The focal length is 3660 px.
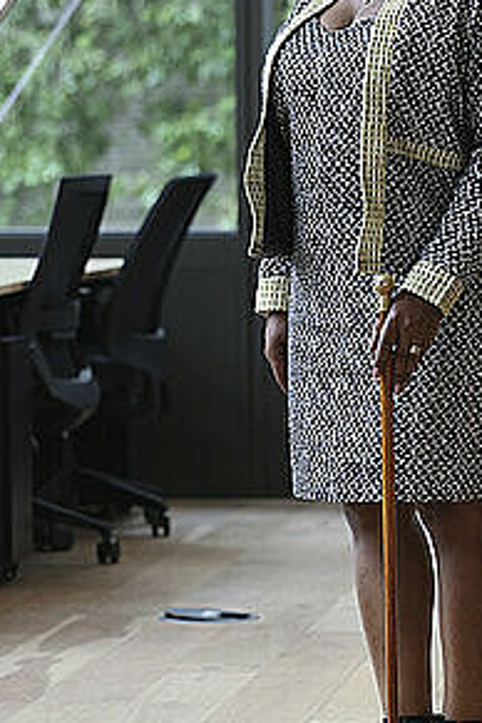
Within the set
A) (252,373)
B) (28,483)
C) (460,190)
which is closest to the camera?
(460,190)

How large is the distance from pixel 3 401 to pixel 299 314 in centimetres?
385

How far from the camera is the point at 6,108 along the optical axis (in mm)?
12484

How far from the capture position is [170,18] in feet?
40.6

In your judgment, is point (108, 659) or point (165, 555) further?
point (165, 555)

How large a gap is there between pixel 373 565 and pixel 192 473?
643cm

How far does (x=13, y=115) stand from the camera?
1248 cm

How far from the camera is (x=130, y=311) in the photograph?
35.6ft

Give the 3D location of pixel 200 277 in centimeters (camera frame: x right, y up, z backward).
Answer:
(-14, 28, -1229)

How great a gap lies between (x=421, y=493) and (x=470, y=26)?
2.40 feet

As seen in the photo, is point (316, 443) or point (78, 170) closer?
point (316, 443)

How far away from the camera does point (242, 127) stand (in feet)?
40.3

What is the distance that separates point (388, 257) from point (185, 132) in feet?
22.0

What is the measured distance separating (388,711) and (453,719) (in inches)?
5.8

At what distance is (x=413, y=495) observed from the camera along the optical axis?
572cm

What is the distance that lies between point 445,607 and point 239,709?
1.52 m

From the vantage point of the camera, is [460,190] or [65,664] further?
[65,664]

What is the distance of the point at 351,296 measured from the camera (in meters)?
5.74

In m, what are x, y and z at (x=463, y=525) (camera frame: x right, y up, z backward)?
(0.35, -0.26, -5.81)

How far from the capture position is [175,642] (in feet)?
27.7

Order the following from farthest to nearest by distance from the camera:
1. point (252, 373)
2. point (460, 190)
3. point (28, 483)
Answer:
point (252, 373) → point (28, 483) → point (460, 190)

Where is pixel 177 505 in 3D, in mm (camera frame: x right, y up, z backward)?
(-209, -474, -12072)

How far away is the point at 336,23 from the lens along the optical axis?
19.1ft
